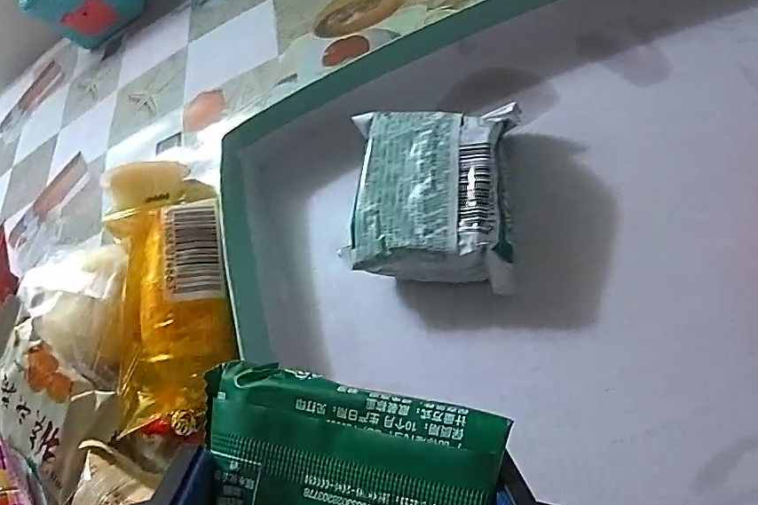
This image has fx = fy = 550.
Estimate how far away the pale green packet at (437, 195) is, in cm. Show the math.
True size ≈ 5.4 cm
Endpoints: (356, 192), (506, 198)
Apparent size = √((506 - 356)² + (198 - 192)²) = 150 px
Distance = focal length × true size / apparent size = 550 × 5.4 / 150 = 19.8 cm
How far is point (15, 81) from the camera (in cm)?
46.7
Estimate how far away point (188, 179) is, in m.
0.283
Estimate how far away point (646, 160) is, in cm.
17.8
